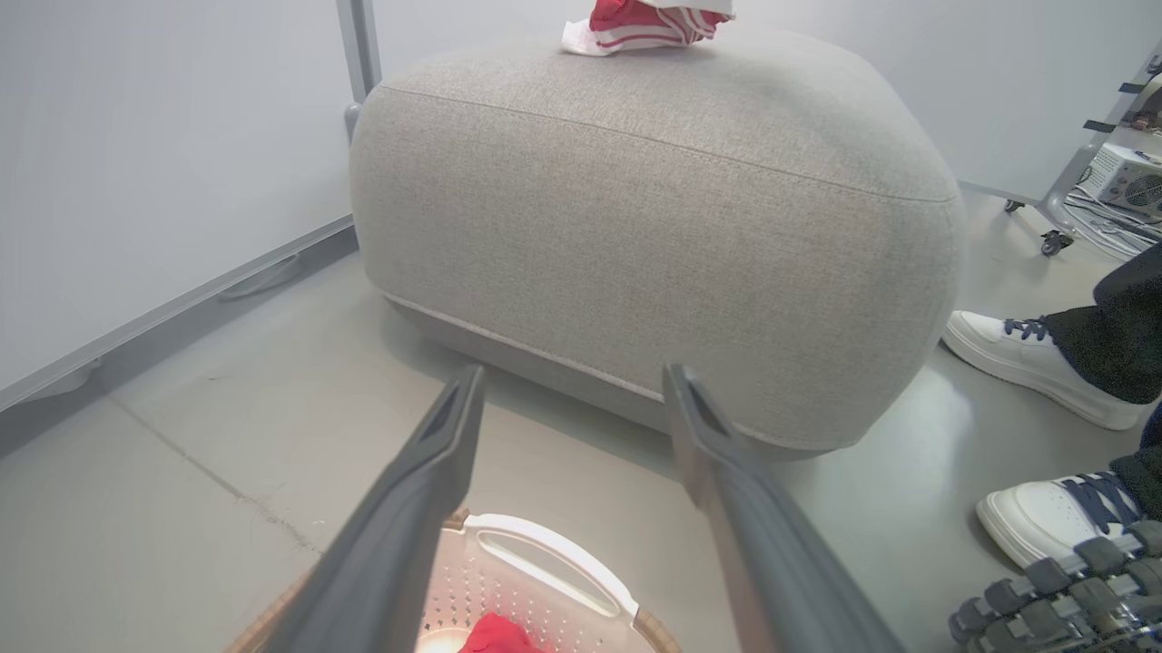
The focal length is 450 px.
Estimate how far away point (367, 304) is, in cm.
67.6
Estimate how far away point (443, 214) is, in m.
0.410
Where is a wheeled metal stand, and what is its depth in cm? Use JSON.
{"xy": [1052, 242], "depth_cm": 105.3}
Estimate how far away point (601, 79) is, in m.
0.368
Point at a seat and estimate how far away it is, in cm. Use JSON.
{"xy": [635, 199], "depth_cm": 33.2}
